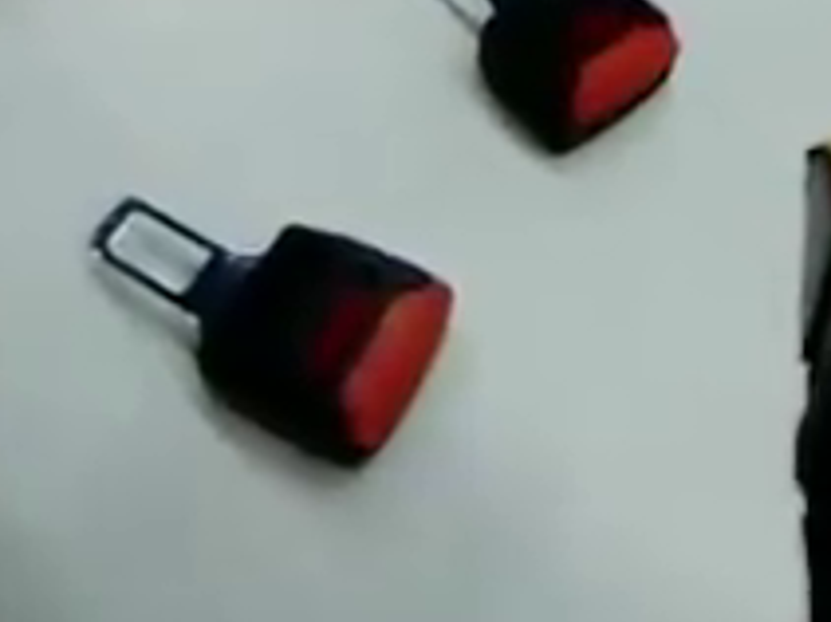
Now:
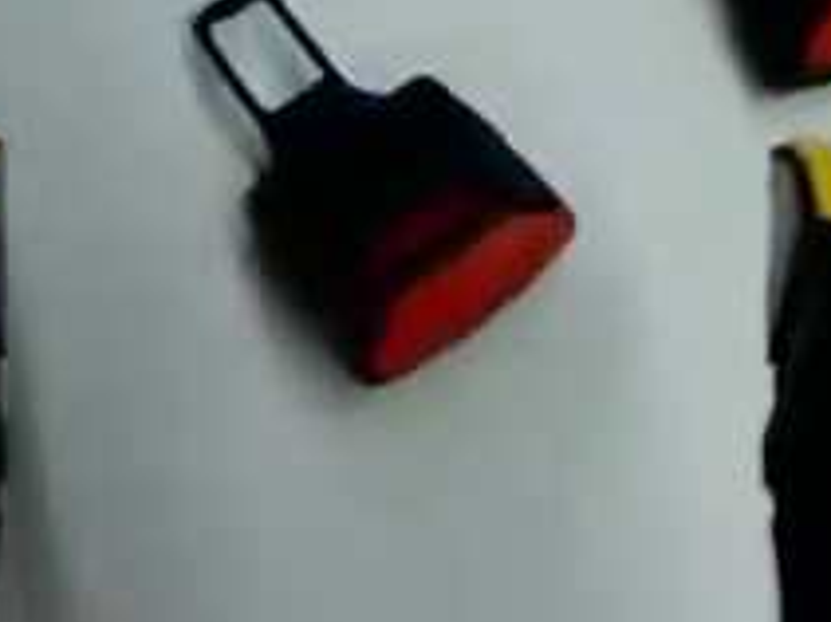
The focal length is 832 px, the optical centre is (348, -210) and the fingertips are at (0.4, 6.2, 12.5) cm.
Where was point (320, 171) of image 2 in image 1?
[237, 316]
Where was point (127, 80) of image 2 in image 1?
[54, 304]
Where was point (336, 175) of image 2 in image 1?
[250, 314]
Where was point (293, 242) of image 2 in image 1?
[236, 379]
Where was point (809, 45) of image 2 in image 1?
[571, 111]
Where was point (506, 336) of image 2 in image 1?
[434, 397]
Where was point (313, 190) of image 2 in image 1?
[236, 332]
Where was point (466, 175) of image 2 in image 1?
[356, 279]
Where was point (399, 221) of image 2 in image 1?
[318, 327]
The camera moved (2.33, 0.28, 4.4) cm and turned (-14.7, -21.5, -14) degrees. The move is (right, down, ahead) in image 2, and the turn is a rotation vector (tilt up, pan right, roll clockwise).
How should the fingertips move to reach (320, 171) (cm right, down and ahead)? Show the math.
Same point in image 1: (237, 316)
Lens distortion: too large to triangulate
Estimated depth ≈ 14.1 cm
Right of the camera ≈ -0.5 cm
Down from the camera ≈ 7.0 cm
Offset = (right, down, depth) - fingertips = (-0.5, 7.0, 14.1) - (0.4, 6.2, 12.5) = (-0.9, 0.8, 1.6) cm
Between the fingers? no
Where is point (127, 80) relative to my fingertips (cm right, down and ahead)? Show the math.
Same point in image 1: (54, 304)
Lens distortion: too large to triangulate
Estimated depth ≈ 17.5 cm
Right of the camera ≈ -5.0 cm
Down from the camera ≈ 6.5 cm
Offset = (right, down, depth) - fingertips = (-5.0, 6.5, 17.5) - (0.4, 6.2, 12.5) = (-5.4, 0.3, 5.0) cm
Between the fingers? no
